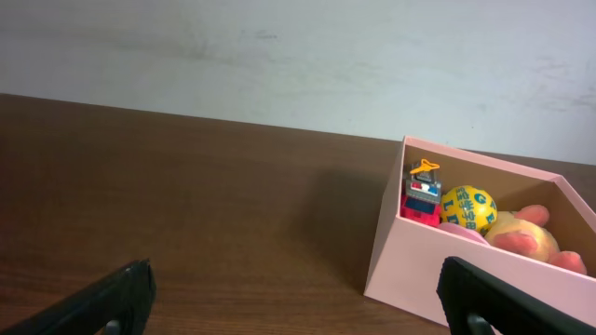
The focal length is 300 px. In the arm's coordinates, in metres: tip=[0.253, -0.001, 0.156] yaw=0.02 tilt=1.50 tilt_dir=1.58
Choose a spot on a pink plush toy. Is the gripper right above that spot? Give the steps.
Pink plush toy: at (518, 235)
Where the gripper would land: below the image
Gap right in the image ≈ 0.236 m
Gap up in the image ≈ 0.161 m
Image right, in the arm's axes = (cos(yaw), sin(yaw)) = (cos(0.02), sin(0.02)) = (1.000, 0.020)
Image up, in the arm's axes = (-sin(yaw), cos(yaw)) = (-0.020, 1.000)
Move = gap right × image right + gap up × image up = 0.236 × (1.000, 0.020) + 0.161 × (-0.020, 1.000) = (0.233, 0.166) m
Goal = tip + move = (0.253, -0.001) + (0.233, 0.166) = (0.486, 0.165) m
Length of the move = √(0.233² + 0.166²) = 0.286 m
Lined up (within 0.02 m)? 0.286 ≥ 0.02, so no
